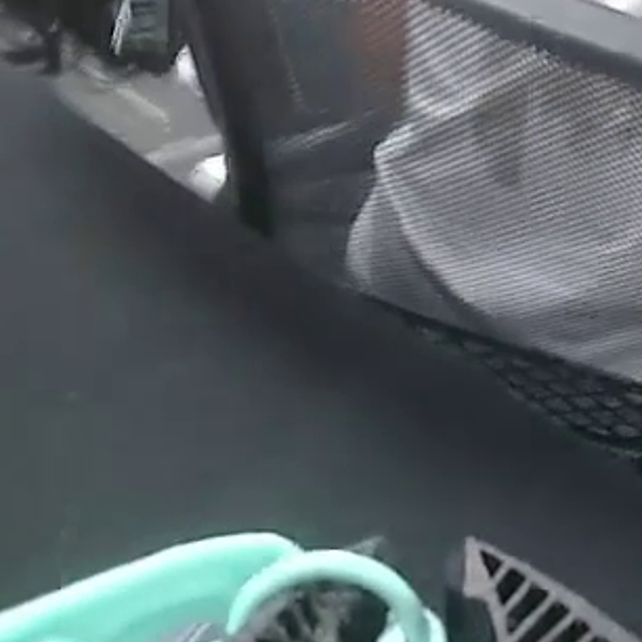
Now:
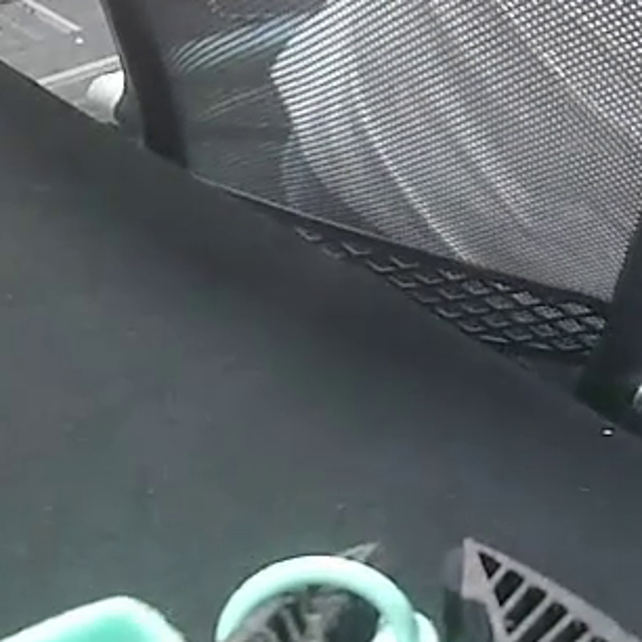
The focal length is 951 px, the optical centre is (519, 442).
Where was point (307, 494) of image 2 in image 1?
[391, 558]
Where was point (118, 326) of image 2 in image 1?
[224, 393]
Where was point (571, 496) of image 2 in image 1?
[638, 575]
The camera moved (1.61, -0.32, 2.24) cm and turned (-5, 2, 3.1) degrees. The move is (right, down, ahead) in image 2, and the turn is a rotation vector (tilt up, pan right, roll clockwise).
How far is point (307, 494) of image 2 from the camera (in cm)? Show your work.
Same point in image 1: (391, 558)
Lens distortion: small
With the camera's turn undone = (391, 558) rotated by (5, -2, -3.1) degrees = (362, 482)
Shift in x = 362 - 307 = 55 px
Pixels from centre = 362 - 519 = -157 px
Depth = (focal length * move right - pixels from centre * move ahead) / shift = (951 * 1.61 - (-157) * 2.24) / 55 = (1531.11 - (-351.68)) / 55 = 1882.79 / 55 = 34.2 cm
